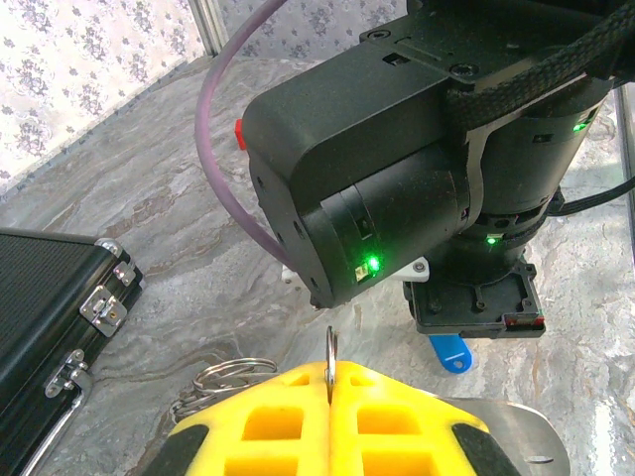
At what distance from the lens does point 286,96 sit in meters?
0.11

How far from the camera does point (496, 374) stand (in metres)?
0.27

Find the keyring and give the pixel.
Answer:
[223,380]

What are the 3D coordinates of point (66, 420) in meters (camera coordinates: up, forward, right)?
(-0.134, 0.283, -0.188)

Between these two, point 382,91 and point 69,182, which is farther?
point 69,182

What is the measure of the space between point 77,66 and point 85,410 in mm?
535

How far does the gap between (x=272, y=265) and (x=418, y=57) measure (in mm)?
275

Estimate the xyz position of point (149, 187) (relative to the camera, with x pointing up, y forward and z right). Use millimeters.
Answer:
(63, 483, -216)

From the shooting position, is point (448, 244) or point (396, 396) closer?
point (396, 396)

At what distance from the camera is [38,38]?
0.54 meters

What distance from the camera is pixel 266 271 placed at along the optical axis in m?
0.36

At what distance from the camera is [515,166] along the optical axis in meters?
0.14

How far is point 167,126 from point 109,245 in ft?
1.08

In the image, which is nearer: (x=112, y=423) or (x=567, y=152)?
(x=567, y=152)

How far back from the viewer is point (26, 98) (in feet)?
1.77

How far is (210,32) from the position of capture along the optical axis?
0.80 metres

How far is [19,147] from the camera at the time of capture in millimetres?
542

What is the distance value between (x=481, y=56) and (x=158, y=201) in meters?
0.43
